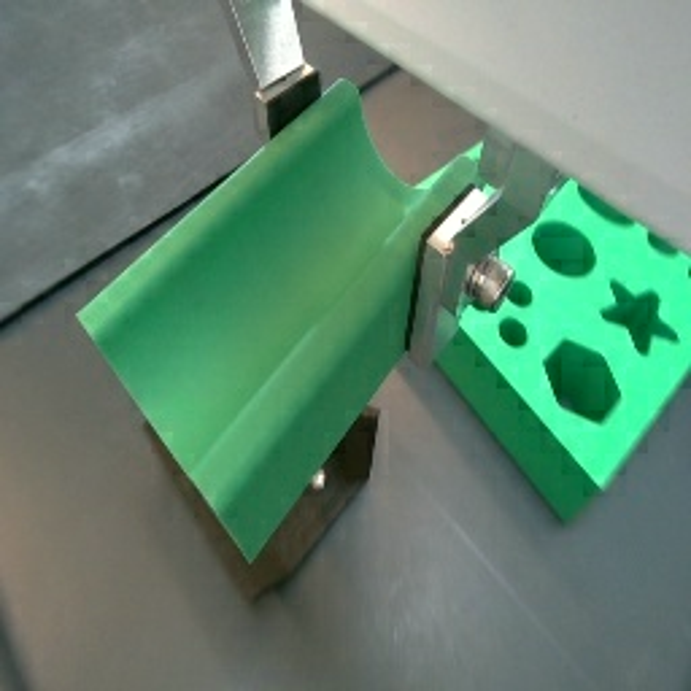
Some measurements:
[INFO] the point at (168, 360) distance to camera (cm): 12
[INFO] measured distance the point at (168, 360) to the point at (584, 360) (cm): 31
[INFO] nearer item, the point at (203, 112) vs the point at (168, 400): point at (168, 400)
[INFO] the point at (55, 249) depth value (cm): 38
